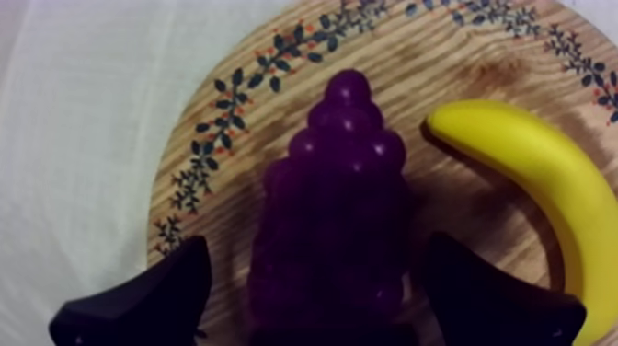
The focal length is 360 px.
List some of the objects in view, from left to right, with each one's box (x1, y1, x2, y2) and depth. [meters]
1. round wooden plate: [148, 0, 618, 345], 0.145 m
2. yellow banana: [427, 100, 618, 346], 0.116 m

